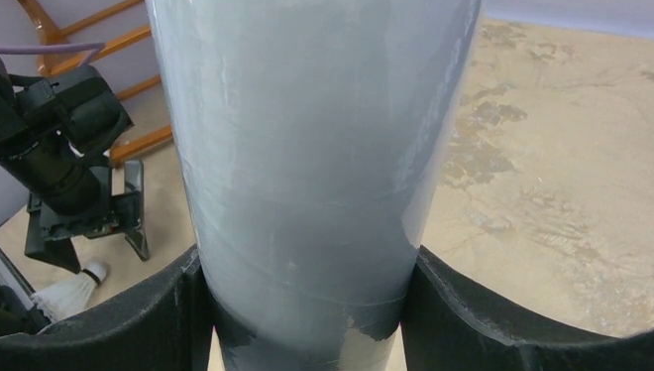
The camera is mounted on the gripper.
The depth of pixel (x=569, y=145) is 0.483 m.
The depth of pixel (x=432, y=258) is 0.120 m.
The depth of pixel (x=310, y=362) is 0.107 m.
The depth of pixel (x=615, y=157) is 0.459 m.
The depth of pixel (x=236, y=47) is 0.064 m.
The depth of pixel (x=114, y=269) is 0.536 m.
